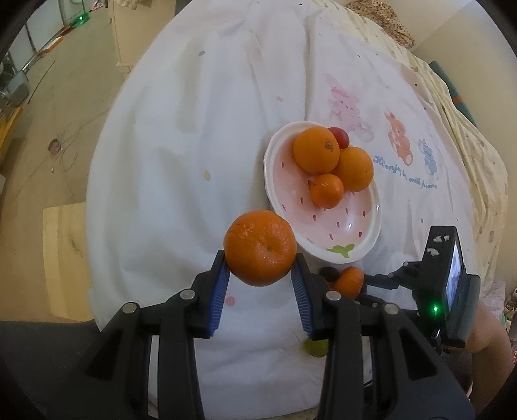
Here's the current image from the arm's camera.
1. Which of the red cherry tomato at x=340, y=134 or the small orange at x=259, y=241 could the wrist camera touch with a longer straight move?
the red cherry tomato
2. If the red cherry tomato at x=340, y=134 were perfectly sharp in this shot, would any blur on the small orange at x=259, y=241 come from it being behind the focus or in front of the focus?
in front of the focus
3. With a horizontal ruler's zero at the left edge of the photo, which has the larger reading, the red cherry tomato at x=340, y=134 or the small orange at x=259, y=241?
the red cherry tomato
